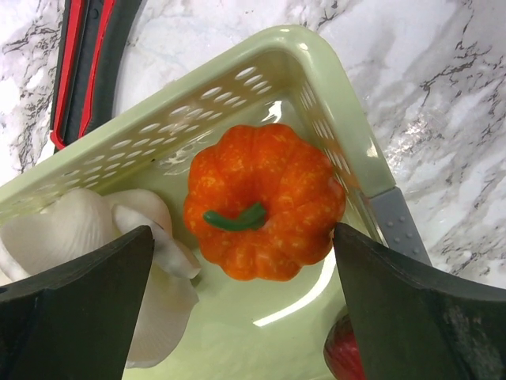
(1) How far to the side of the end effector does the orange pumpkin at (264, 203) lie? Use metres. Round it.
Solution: right 0.01 metres
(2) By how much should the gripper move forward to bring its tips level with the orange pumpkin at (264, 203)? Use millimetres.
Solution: 8 millimetres
